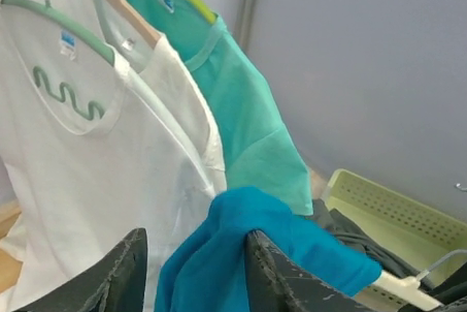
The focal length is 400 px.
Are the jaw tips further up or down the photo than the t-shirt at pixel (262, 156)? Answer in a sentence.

In the photo, the jaw tips appear further down.

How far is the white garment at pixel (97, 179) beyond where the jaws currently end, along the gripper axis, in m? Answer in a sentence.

Along where the gripper points, the separation between its tips and the white garment at pixel (97, 179) is 0.263 meters.

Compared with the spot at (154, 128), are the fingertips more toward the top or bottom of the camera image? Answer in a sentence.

The fingertips are closer to the bottom edge than the spot at (154, 128).

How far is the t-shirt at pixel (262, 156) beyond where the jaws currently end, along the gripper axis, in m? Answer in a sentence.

Along where the gripper points, the separation between its tips and the t-shirt at pixel (262, 156) is 0.261 meters.

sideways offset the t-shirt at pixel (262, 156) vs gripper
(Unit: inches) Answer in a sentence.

Lining my fingers up with the t-shirt at pixel (262, 156) takes a sideways move of 3.1 inches to the right.

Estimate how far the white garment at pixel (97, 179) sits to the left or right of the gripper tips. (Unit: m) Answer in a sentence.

Relative to the jaws, the side-to-side position of the white garment at pixel (97, 179) is 0.130 meters to the left.

